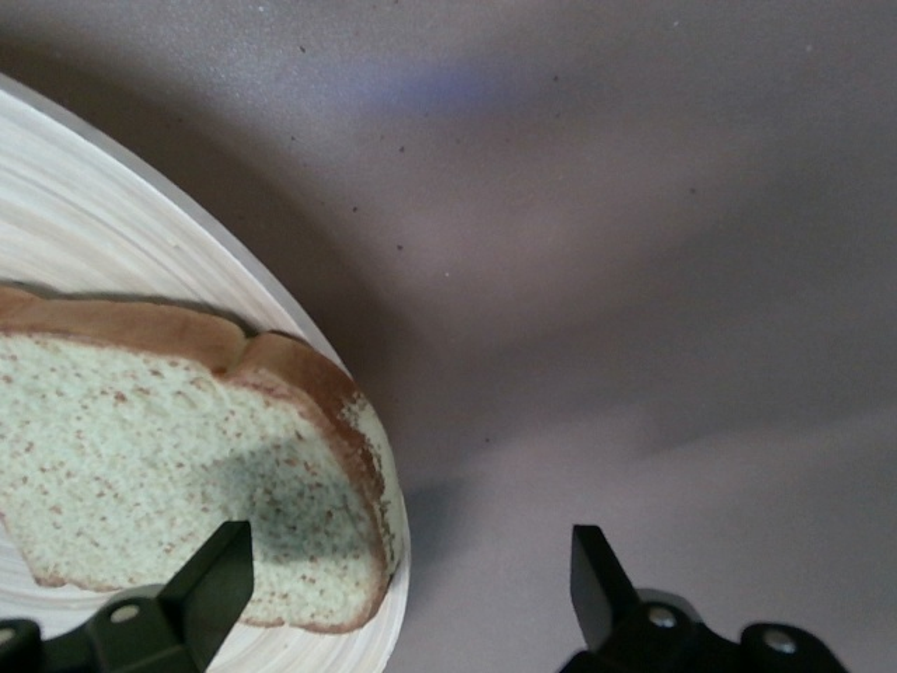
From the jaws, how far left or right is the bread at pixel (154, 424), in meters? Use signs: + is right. -0.065
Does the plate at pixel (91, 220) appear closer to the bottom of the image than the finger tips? no
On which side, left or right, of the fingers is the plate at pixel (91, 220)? left
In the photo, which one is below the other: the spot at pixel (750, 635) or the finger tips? the spot at pixel (750, 635)
